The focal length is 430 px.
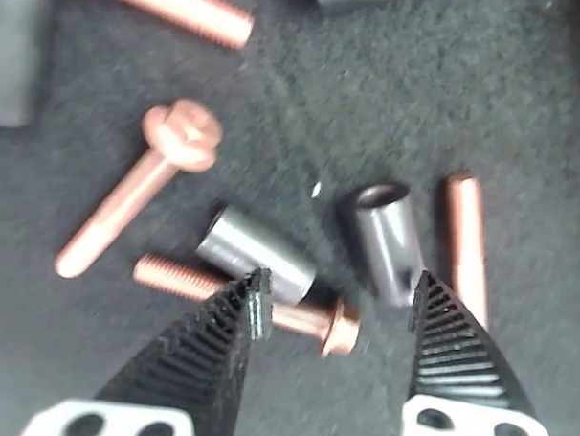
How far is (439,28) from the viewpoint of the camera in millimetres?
120

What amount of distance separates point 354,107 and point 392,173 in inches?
1.01

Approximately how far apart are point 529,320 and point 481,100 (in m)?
0.09

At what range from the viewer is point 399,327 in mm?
173

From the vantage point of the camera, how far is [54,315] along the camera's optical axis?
164mm

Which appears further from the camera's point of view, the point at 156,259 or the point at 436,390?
the point at 156,259

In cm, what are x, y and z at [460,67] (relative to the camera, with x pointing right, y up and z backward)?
(4.9, 4.3, -12.5)

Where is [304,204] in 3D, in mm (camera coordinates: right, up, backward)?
(5, 4, -144)

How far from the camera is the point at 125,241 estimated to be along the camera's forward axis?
150 millimetres

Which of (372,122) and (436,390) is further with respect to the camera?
(372,122)

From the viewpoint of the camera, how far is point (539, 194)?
145mm

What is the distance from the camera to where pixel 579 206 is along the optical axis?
14.8 centimetres

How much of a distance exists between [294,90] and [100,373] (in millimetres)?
138

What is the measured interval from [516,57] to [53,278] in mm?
167

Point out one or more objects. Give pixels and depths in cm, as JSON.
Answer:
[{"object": "grey sleeve", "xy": [388, 240], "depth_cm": 14.3}, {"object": "copper bolt", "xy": [314, 321], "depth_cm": 16.2}]

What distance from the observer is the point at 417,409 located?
78mm

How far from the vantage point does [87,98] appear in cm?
12.6

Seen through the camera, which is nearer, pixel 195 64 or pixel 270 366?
pixel 195 64
